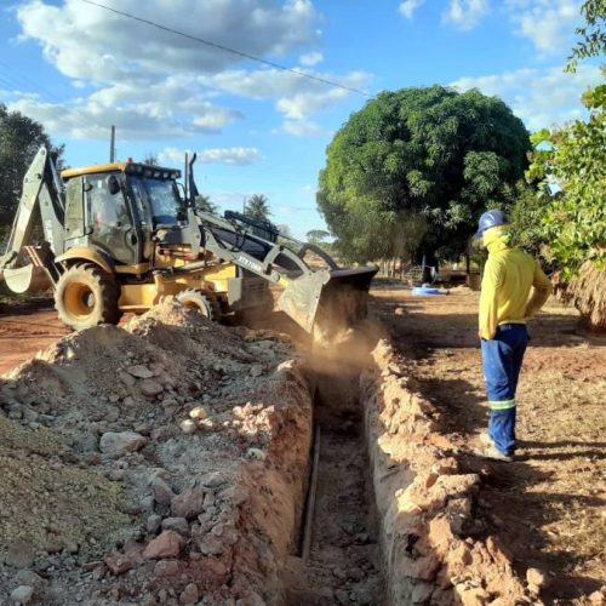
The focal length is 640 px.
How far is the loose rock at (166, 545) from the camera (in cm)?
327.0
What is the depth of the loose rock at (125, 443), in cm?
490.2
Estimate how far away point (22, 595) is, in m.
2.869
